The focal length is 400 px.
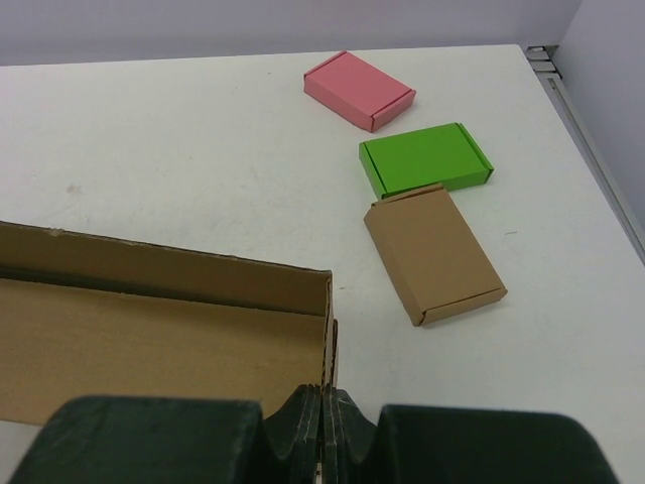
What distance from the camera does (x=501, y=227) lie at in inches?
16.25

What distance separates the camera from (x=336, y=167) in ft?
1.514

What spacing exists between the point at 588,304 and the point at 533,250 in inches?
2.67

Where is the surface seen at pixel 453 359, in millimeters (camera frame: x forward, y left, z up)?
(341, -114, -103)

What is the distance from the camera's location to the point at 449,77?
545mm

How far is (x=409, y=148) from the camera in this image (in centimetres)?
44.1

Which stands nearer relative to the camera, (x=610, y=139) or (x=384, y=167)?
(x=384, y=167)

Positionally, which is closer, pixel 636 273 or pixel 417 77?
pixel 636 273

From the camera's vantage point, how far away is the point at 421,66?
1.834 feet

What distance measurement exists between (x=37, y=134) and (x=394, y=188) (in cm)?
45.8

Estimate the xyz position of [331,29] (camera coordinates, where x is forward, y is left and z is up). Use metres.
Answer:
(0.601, -0.016, 0.322)

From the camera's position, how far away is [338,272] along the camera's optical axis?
38.9 cm

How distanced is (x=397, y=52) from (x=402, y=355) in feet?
1.454

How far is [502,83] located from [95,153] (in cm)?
53.9

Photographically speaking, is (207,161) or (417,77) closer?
(207,161)

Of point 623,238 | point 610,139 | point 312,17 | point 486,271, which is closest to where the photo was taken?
point 486,271

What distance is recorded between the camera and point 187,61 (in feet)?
1.898

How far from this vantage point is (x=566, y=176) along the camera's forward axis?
446 millimetres

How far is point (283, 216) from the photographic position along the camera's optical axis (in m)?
0.427

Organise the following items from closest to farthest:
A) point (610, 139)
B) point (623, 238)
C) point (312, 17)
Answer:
point (623, 238), point (610, 139), point (312, 17)

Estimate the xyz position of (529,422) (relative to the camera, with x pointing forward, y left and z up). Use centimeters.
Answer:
(3.5, -1.9, -1.6)

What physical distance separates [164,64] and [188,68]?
0.128ft

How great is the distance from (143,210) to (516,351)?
1.311ft
